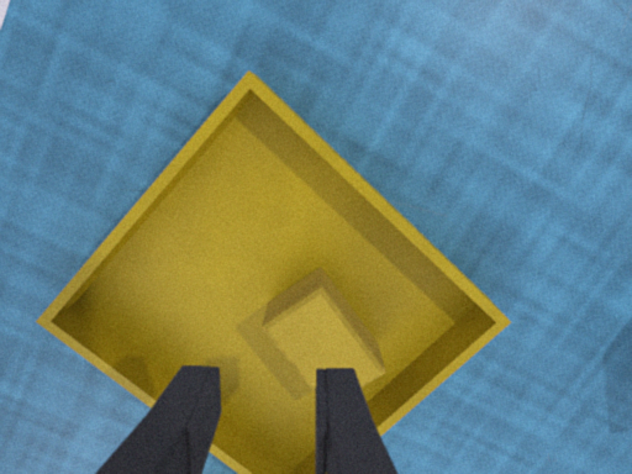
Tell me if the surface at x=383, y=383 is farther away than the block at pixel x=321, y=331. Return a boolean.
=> true
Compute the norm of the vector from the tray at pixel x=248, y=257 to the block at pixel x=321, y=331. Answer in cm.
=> 4.0 cm
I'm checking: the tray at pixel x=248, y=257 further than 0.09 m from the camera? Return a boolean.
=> true
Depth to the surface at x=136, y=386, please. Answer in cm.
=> 16.5 cm
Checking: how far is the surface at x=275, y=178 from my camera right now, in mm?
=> 163 mm
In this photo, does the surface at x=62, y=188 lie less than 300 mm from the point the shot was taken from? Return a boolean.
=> true
